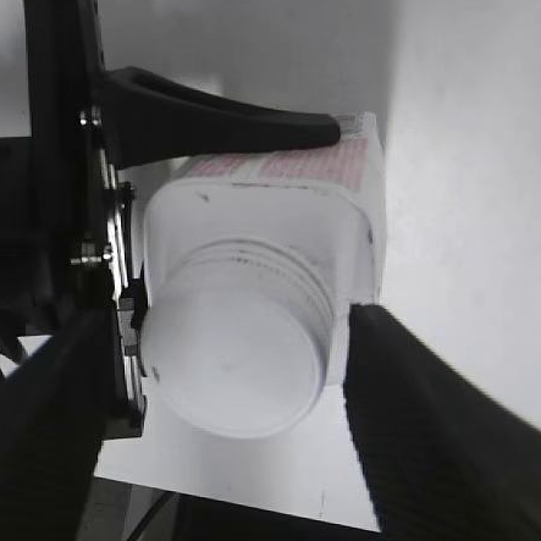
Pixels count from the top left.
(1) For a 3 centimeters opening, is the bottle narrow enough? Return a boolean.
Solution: False
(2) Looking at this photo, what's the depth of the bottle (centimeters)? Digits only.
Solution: 13.6
